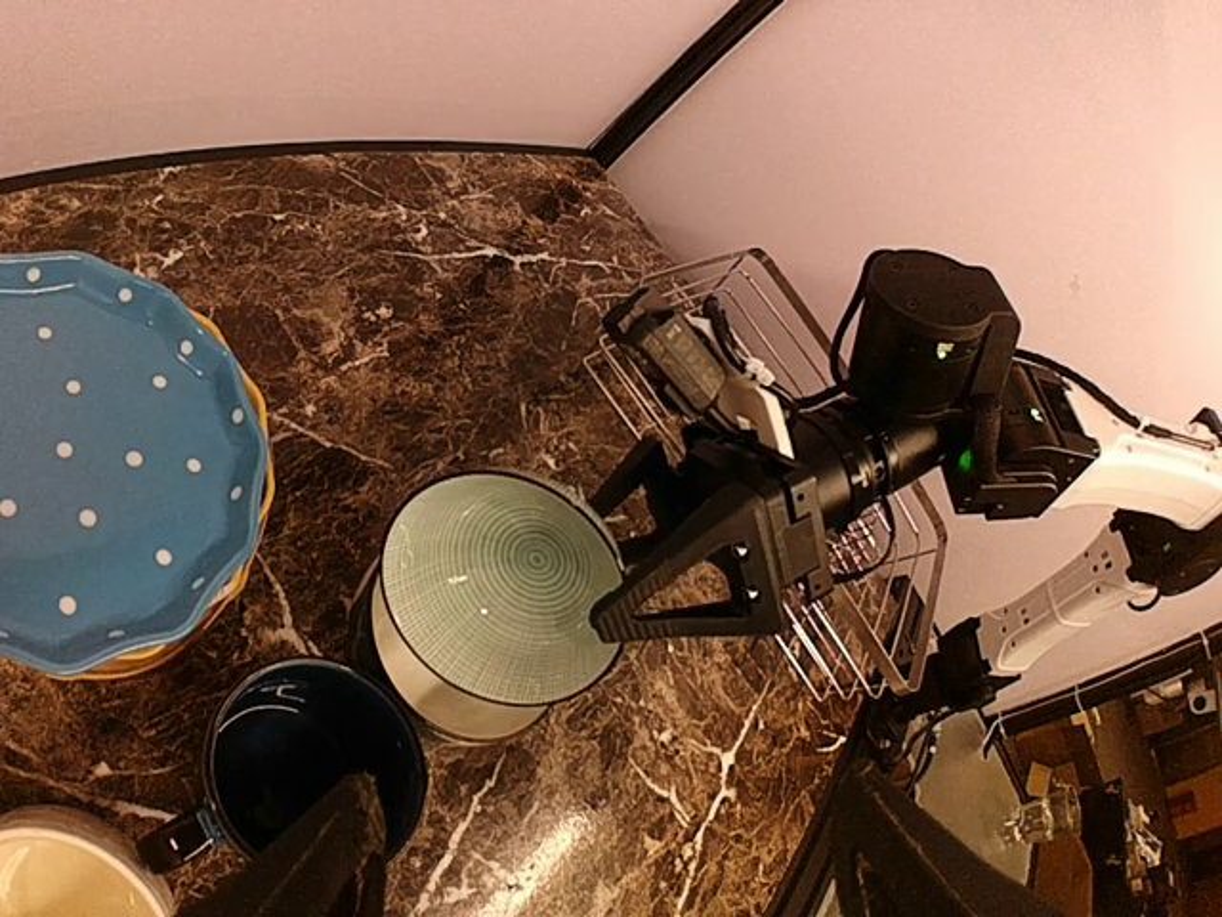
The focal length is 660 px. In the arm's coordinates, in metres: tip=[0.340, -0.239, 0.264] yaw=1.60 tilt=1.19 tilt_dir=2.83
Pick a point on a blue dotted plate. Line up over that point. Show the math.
Blue dotted plate: pixel (134, 444)
Spot straight below the gripper: (268, 829)
Error right in the picture ≈ -0.109 m
Error up in the picture ≈ 0.139 m
Picture right, in the arm's axes = (cos(yaw), sin(yaw)) = (cos(1.60), sin(1.60)) = (-0.029, 1.000)
Picture up, in the arm's axes = (-sin(yaw), cos(yaw)) = (-1.000, -0.029)
Move = error right × picture right + error up × picture up = -0.109 × (-0.029, 1.000) + 0.139 × (-1.000, -0.029) = (-0.136, -0.113) m
Target = tip + move = (0.340, -0.239) + (-0.136, -0.113) = (0.204, -0.352) m
Length of the move = √((-0.136)² + (-0.113)²) = 0.177 m
Lined up before moving (within 0.02 m)? 0.177 ≥ 0.02, so no
